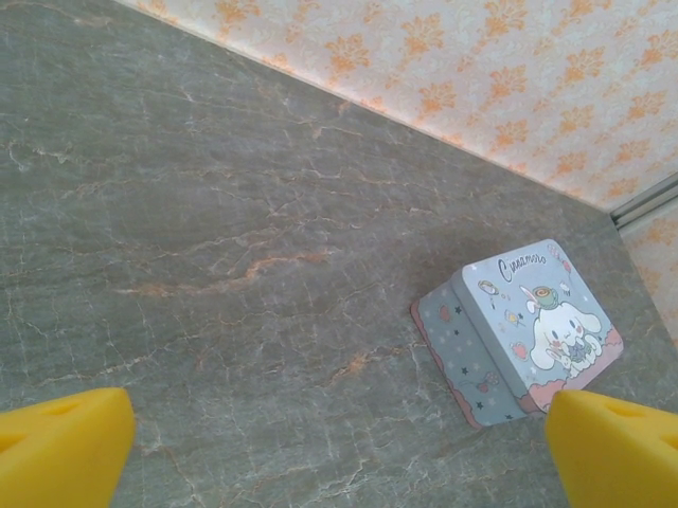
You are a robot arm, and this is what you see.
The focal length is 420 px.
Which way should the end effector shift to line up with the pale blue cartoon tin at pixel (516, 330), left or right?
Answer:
right
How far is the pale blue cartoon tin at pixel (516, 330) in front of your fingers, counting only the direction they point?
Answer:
roughly 208 mm
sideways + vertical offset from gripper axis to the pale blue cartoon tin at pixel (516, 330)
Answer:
right by 143 mm, then down by 129 mm
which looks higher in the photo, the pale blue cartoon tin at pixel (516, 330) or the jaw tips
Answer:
the pale blue cartoon tin at pixel (516, 330)
